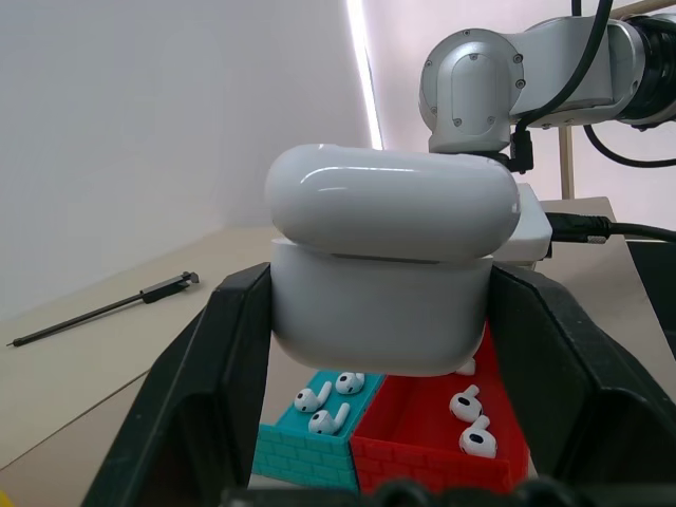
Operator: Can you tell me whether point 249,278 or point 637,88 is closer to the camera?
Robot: point 249,278
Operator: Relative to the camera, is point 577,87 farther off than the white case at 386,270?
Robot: yes
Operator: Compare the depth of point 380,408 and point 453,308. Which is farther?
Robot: point 380,408
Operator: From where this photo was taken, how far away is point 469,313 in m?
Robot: 0.092m
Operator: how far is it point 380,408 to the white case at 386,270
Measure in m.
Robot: 0.155m
